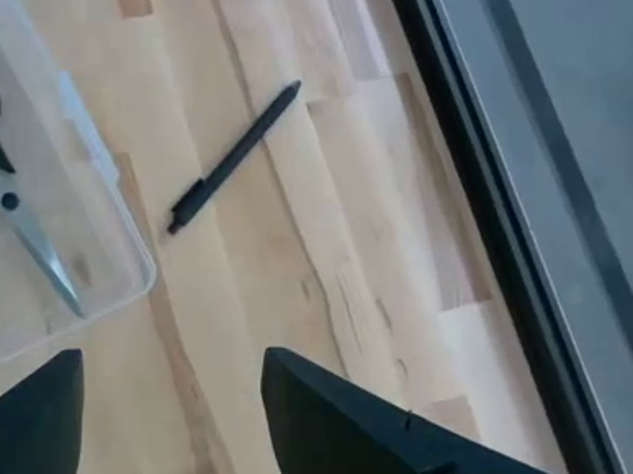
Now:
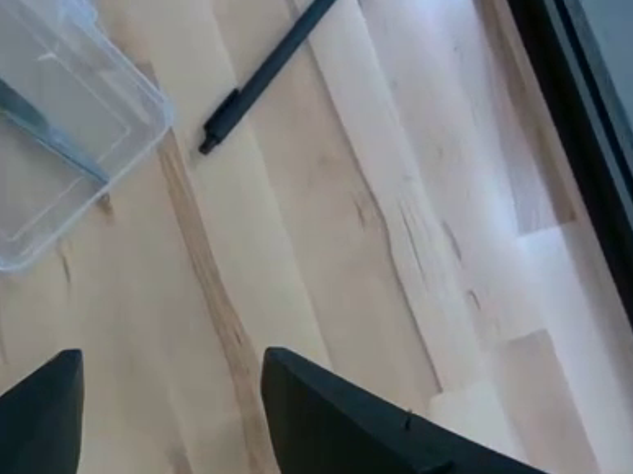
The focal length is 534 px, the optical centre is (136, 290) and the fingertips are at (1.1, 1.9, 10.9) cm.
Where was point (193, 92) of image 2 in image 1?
[163, 178]
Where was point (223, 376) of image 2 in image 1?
[180, 428]
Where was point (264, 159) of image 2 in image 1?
[223, 240]
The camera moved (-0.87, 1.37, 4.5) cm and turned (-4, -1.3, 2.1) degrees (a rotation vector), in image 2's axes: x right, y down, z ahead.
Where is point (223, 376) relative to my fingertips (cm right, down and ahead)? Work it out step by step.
In image 1: (180, 428)
Lens distortion: small
Corrected for the turn = (180, 428) rotated by (4, 1.3, -2.1) degrees = (196, 387)
Parallax in x = 196 - 223 = -27 px
Pixels from centre = 196 - 136 = 60 px
Depth = (focal length * move right - pixels from centre * move ahead) / parallax = (534 * (-0.87) - 60 * 4.5) / (-27) = (-464.58 - 270) / (-27) = -734.58 / (-27) = 27.2 cm
Right of the camera = (x - centre x) * depth / focal length = (223 - 136) * 27.2 / 534 = 4.4 cm
Down from the camera = (y - centre y) * depth / focal length = (376 - 290) * 27.2 / 534 = 4.4 cm
Offset = (right, down, depth) - fingertips = (4.4, 4.4, 27.2) - (1.1, 1.9, 10.9) = (3.3, 2.5, 16.3) cm
Between the fingers? no
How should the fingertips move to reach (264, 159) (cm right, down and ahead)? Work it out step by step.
In image 1: (223, 240)
Lens distortion: small
Corrected for the turn = (223, 240) rotated by (4, 1.3, -2.1) degrees = (234, 198)
Parallax in y = 198 - 159 = 39 px
Pixels from centre = 198 - 290 = -92 px
Depth = (focal length * move down - pixels from centre * move ahead) / parallax = (534 * 1.37 - (-92) * 4.5) / 39 = (731.58 - (-414)) / 39 = 1145.58 / 39 = 29.4 cm
Right of the camera = (x - centre x) * depth / focal length = (264 - 136) * 29.4 / 534 = 7.0 cm
Down from the camera = (y - centre y) * depth / focal length = (159 - 290) * 29.4 / 534 = -7.2 cm
Offset = (right, down, depth) - fingertips = (7.0, -7.2, 29.4) - (1.1, 1.9, 10.9) = (5.9, -9.1, 18.5) cm
Between the fingers? no
